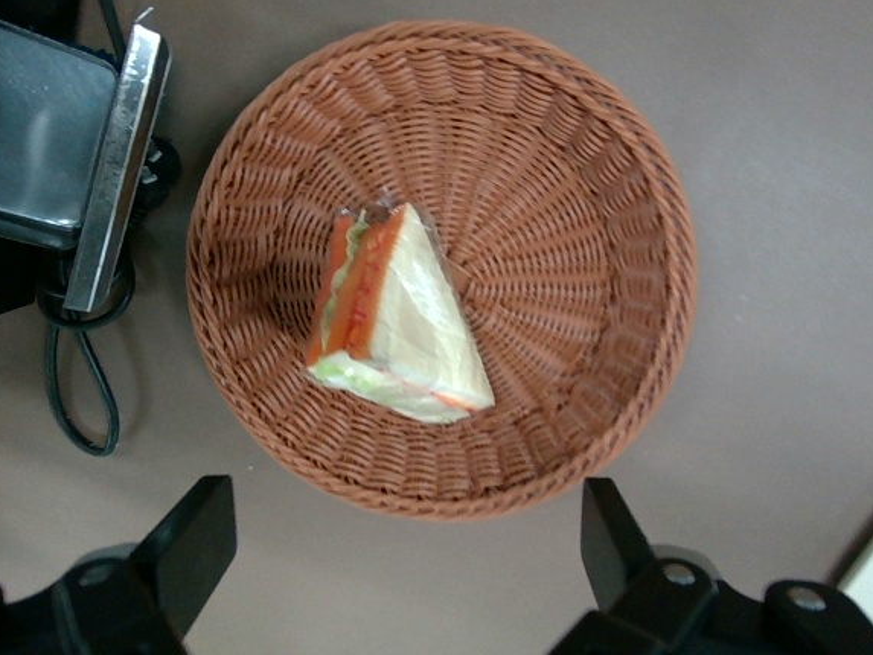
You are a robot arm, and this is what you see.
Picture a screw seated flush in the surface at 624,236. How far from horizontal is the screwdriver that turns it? 29 deg.
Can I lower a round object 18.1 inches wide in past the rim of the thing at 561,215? No.
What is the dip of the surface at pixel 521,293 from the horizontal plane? 2 deg.
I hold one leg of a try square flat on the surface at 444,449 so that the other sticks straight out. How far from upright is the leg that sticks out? 58 deg.
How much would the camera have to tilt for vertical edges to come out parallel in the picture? 73 deg.
